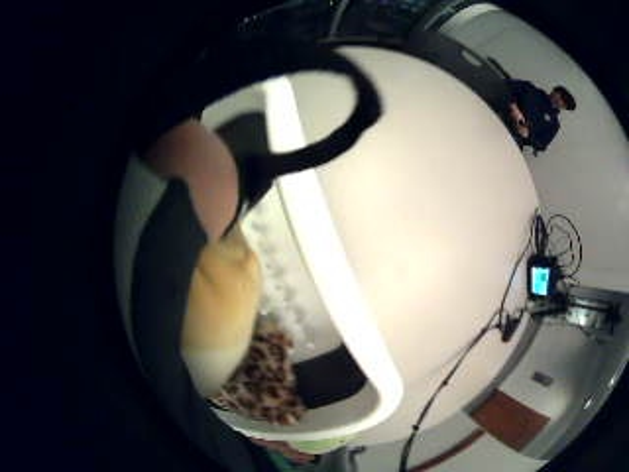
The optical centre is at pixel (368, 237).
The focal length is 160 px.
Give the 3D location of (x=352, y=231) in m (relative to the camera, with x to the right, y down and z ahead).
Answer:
(-0.021, -0.009, 0.208)

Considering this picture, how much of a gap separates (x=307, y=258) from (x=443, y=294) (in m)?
0.249

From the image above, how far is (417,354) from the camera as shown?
240 millimetres

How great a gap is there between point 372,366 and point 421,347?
0.734 ft

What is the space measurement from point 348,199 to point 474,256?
0.254 meters

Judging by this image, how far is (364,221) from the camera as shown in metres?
0.212

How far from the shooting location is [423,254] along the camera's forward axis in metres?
0.235

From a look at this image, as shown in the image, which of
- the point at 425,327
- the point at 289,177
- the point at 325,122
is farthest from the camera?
the point at 425,327

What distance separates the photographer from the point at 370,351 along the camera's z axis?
0.257 feet

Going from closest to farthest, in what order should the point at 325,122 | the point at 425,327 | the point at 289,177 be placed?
the point at 289,177 < the point at 325,122 < the point at 425,327

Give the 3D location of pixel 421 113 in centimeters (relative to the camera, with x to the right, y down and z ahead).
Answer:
(10.1, -24.0, 23.7)

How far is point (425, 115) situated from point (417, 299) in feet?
1.108

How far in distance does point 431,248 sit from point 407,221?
5.9 cm

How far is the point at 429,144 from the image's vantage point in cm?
23.9

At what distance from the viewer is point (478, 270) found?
273mm

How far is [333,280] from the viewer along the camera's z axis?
0.251 feet

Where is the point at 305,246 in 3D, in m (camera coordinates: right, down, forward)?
(-0.031, 0.004, 0.076)

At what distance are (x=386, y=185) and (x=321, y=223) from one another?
0.534ft

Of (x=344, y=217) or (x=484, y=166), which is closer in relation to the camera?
(x=344, y=217)

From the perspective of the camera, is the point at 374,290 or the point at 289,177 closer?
the point at 289,177

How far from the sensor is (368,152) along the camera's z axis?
8.28 inches

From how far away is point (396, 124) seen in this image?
222mm

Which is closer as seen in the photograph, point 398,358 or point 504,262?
point 398,358
